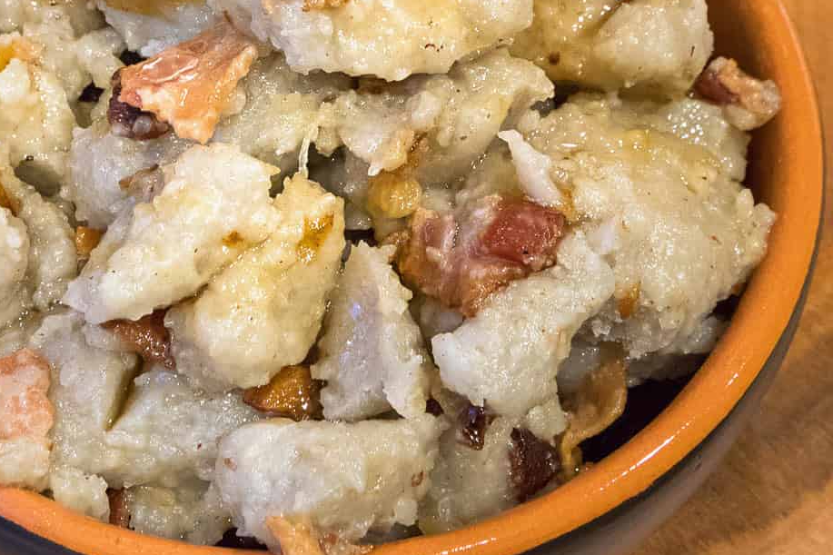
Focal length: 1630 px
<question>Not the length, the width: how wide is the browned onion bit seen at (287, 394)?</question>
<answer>roughly 1.0 centimeters</answer>
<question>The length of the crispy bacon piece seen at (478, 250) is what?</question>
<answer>roughly 2.3 centimeters</answer>
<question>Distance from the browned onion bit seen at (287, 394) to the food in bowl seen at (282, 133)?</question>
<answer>roughly 3.6 centimeters</answer>
